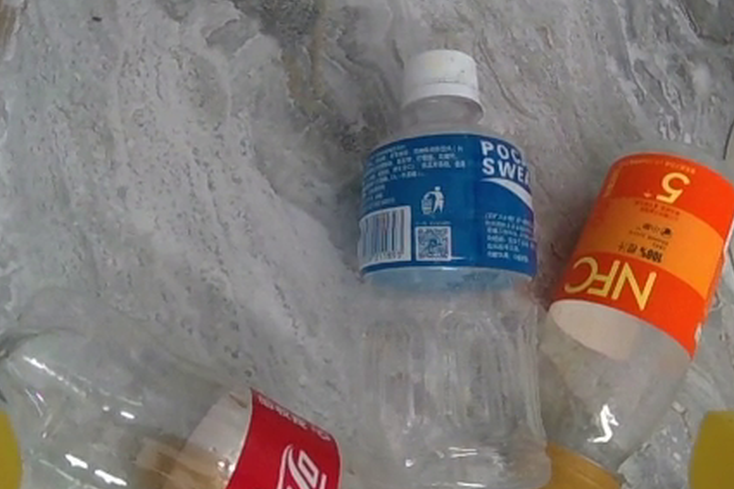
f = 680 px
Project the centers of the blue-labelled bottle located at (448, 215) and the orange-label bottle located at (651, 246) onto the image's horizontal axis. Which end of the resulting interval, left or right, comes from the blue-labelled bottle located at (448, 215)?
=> left
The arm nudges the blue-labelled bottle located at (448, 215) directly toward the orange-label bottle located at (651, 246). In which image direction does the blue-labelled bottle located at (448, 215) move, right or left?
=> right
